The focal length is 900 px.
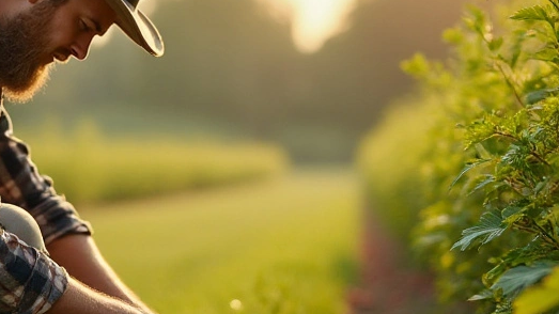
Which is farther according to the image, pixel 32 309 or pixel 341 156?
pixel 341 156

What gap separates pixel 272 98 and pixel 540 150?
68845 millimetres

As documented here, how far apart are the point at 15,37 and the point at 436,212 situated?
2.04m

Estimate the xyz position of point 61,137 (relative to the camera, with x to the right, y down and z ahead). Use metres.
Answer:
(-5.76, -0.53, 23.28)

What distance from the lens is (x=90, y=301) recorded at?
254 cm

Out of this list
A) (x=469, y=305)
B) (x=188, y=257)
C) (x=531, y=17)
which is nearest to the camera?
(x=531, y=17)

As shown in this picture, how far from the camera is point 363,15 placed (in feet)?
223

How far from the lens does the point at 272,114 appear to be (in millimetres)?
70694

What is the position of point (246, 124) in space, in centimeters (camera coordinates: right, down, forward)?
(-263, -252, 6965)

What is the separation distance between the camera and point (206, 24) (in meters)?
73.2

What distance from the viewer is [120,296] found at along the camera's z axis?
331 cm

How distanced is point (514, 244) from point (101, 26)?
1.69m

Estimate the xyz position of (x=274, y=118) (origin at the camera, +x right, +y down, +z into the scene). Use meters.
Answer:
(-0.50, -3.04, 70.45)

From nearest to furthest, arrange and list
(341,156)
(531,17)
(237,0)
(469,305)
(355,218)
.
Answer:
(531,17)
(469,305)
(355,218)
(341,156)
(237,0)

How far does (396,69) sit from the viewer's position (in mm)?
63385

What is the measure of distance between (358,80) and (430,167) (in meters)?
63.5

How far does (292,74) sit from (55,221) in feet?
228

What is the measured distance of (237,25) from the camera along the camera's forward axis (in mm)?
74623

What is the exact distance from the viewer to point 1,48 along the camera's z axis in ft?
9.42

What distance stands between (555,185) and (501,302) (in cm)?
41

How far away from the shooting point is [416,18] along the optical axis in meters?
65.7

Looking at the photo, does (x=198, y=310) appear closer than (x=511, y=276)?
No
